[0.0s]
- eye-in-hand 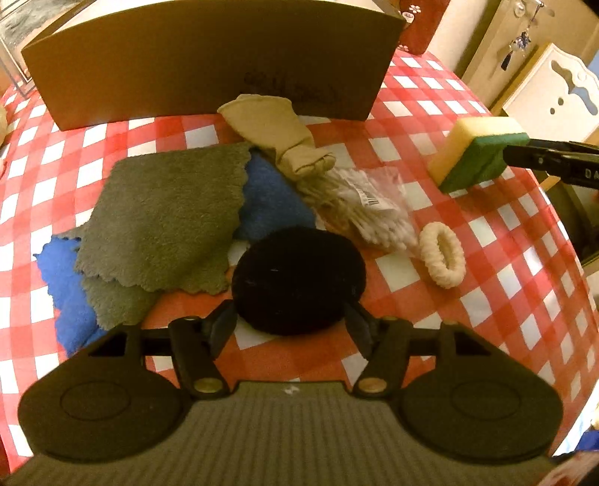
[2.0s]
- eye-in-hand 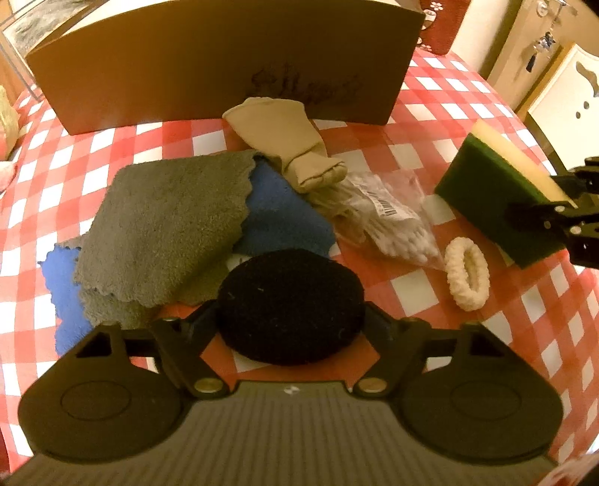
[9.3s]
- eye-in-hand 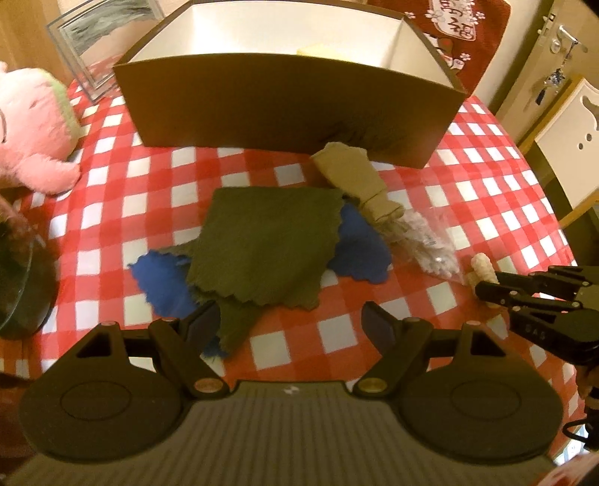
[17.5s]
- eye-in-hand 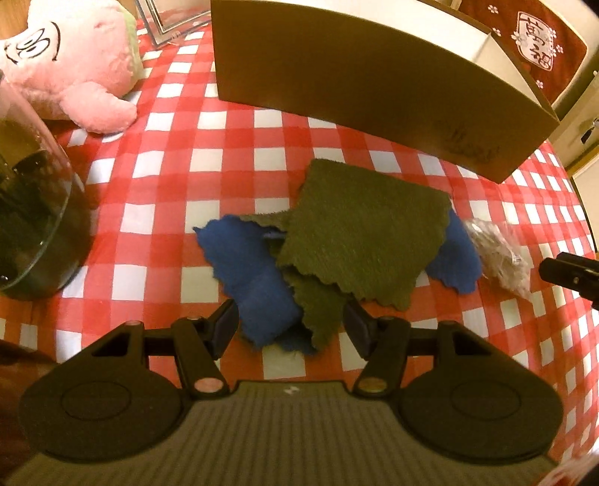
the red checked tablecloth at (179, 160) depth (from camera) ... 23 centimetres
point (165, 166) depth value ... 23 centimetres
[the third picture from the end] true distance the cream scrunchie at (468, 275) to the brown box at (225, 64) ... 24 centimetres
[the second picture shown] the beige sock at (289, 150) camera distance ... 17 centimetres
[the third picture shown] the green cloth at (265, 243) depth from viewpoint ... 22 centimetres
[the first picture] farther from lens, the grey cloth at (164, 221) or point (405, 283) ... point (405, 283)
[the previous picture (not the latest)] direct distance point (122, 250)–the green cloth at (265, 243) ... 15 centimetres
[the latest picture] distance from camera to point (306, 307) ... 17 centimetres
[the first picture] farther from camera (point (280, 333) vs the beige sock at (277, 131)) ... the beige sock at (277, 131)
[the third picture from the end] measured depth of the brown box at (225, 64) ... 18 centimetres
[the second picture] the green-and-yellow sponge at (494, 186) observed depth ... 15 centimetres
